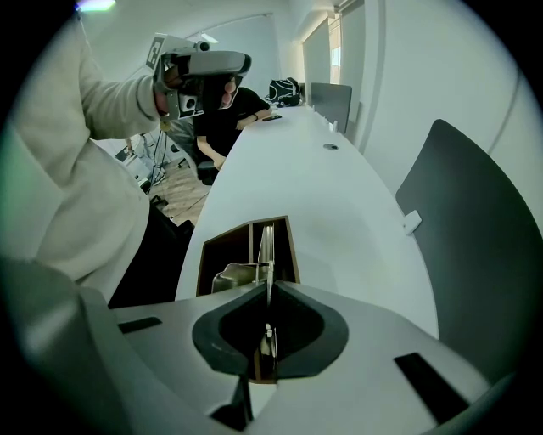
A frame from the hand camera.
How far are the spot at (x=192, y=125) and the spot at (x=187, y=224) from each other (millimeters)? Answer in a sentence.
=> The 3D distance between the spot at (x=192, y=125) and the spot at (x=187, y=224) comes to 835 millimeters.
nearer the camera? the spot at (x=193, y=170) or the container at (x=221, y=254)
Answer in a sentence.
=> Of the spot at (x=193, y=170) and the container at (x=221, y=254), nearest the camera position is the container at (x=221, y=254).
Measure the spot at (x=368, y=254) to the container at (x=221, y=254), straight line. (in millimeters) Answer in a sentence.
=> distance from the spot at (x=368, y=254) to the container at (x=221, y=254) is roughly 311 millimeters
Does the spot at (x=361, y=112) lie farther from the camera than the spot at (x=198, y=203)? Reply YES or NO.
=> NO.
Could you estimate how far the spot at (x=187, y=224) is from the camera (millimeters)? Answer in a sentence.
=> The camera is separated from the spot at (x=187, y=224) by 1025 millimeters.
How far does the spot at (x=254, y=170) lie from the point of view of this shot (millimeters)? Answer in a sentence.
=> From the viewpoint of this photo, the spot at (x=254, y=170) is 465 millimeters away.
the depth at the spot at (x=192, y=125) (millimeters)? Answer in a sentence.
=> The spot at (x=192, y=125) has a depth from the camera of 780 millimeters.
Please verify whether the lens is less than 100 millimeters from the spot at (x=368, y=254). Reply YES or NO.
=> NO.
